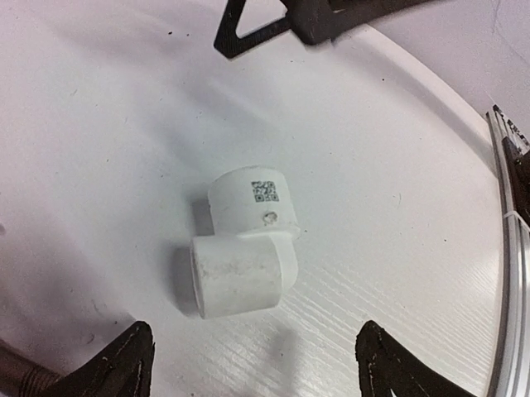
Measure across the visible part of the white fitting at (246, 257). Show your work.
Real size ≈ 5.7 cm
Opposite edges: (235, 170), (253, 310)
Apparent size = √((253 - 235)² + (310 - 170)²) = 141 px
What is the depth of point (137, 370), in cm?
7.8
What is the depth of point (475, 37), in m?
0.35
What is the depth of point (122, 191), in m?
0.14
